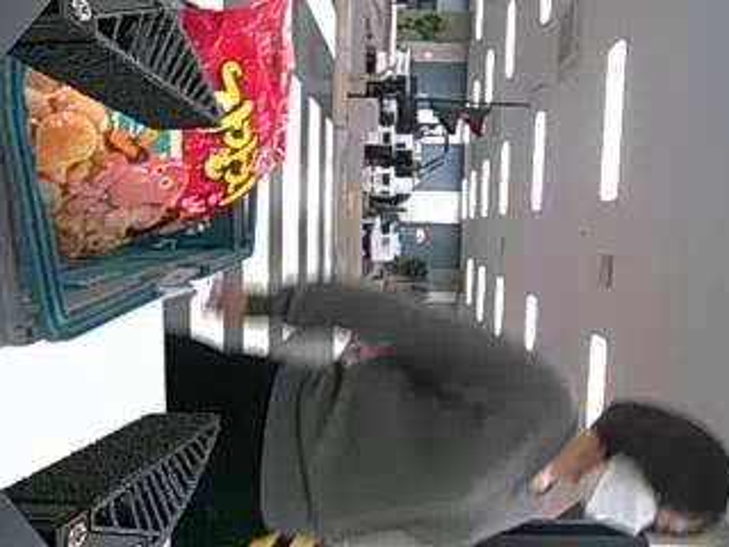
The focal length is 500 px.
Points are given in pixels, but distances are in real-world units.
How far do you reckon the spot at column 563, row 135 is from the spot at column 705, row 176? Reply in plain English.
=> The real-world distance between the spot at column 563, row 135 and the spot at column 705, row 176 is approximately 9.2 ft.
Can you tell how far the spot at column 693, row 51 is from the camera? Reply in plain English.
=> The distance between the lens and the spot at column 693, row 51 is 9.1 ft.
The spot at column 390, row 124 is how far from the camera? Reply in plain English.
=> The z-distance from the camera to the spot at column 390, row 124 is 29.8 ft.
What's the depth to the spot at column 611, row 222? Reply in plain English.
=> In this image, the depth of the spot at column 611, row 222 is roughly 12.8 ft.
How far from the camera would you say the spot at column 705, row 176 is? Reply in plain English.
=> The depth at the spot at column 705, row 176 is 8.6 ft.
Please tell me the depth of the spot at column 613, row 165 as seen from the camera. Reply in plain English.
=> The spot at column 613, row 165 appears at a camera distance of 12.6 ft.
